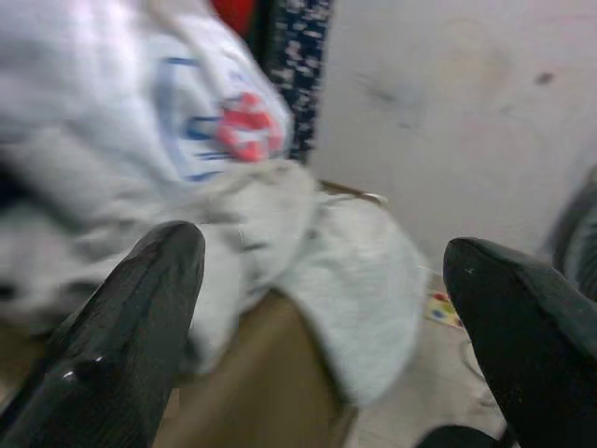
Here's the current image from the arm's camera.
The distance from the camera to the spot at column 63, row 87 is 25 cm.
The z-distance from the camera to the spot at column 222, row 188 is 23 cm.
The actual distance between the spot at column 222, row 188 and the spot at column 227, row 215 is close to 3 cm.
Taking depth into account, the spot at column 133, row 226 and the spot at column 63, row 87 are 12 cm apart.
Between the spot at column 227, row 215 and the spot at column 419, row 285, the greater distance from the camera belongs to the spot at column 419, row 285.
